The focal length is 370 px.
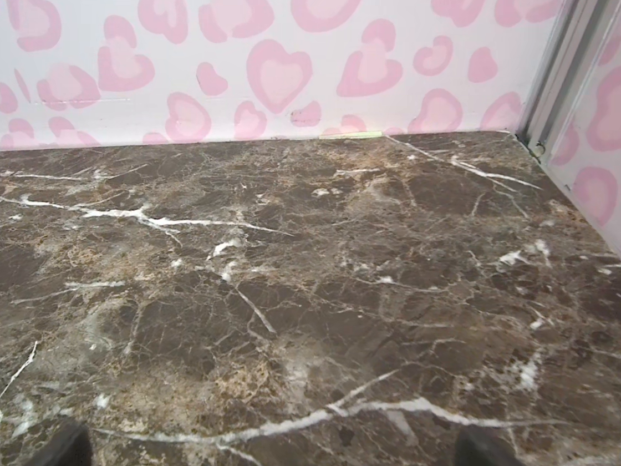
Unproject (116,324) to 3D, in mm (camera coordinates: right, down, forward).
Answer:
(-135, 59, 243)

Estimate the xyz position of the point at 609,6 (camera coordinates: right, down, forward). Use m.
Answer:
(0.272, -0.195, 0.378)

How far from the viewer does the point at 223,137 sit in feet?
1.524

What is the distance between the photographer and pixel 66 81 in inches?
16.09

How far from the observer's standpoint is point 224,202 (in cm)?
34.3

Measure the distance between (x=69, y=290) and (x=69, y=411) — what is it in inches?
3.71

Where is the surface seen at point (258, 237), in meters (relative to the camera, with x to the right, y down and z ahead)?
(-0.045, 0.004, 0.309)

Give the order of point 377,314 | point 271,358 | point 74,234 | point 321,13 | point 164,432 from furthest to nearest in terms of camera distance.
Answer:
1. point 321,13
2. point 74,234
3. point 377,314
4. point 271,358
5. point 164,432

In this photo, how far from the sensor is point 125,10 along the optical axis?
1.222 feet

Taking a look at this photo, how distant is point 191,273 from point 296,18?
0.274 m

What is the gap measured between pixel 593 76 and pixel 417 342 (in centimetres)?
34.4

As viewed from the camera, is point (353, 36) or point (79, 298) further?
point (353, 36)

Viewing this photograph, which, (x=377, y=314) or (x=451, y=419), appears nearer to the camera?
(x=451, y=419)

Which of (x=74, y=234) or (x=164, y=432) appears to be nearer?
(x=164, y=432)

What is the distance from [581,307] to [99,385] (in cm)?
31.2

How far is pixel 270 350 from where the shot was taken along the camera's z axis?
9.24 inches

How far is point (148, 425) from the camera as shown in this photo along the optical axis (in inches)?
7.80

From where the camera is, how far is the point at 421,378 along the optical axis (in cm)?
22.7

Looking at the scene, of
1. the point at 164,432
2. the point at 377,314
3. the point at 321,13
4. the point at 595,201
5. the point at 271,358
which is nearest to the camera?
the point at 164,432

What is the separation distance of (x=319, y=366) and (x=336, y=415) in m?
0.029

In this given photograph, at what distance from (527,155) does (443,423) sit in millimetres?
293

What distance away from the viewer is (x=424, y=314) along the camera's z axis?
25.9 cm

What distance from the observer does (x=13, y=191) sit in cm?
35.2
